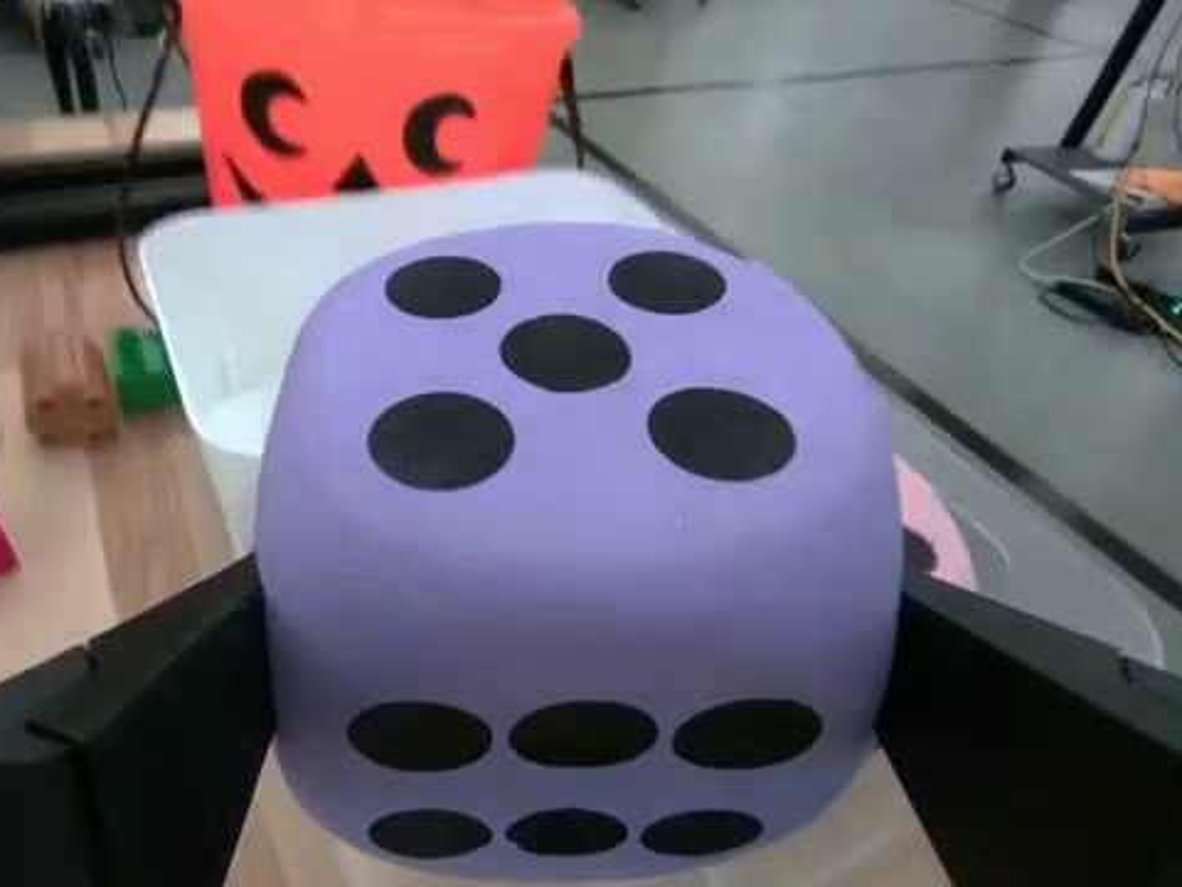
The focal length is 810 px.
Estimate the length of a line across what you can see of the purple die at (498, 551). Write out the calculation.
Actual span ≈ 7.2 cm
Endpoints: (257, 551), (900, 551)
Apparent span = 900 - 257 = 643 px
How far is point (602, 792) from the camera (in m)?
0.09
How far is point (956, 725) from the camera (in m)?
0.08
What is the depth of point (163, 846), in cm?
7.2
